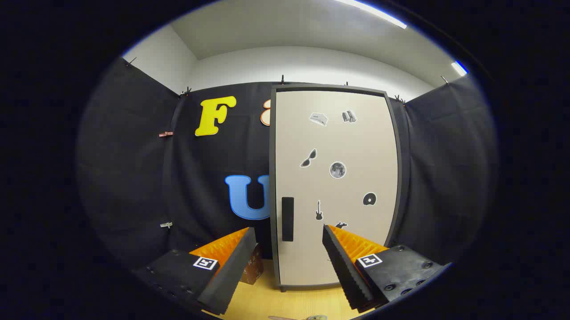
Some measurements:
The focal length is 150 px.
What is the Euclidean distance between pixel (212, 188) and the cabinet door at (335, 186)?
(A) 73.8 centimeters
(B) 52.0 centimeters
A
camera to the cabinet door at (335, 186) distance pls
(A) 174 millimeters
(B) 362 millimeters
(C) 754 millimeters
B
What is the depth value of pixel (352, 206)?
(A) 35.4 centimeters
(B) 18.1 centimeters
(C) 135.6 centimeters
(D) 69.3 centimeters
A
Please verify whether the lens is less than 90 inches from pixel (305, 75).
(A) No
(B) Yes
B
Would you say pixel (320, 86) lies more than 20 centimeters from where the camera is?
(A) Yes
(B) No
A
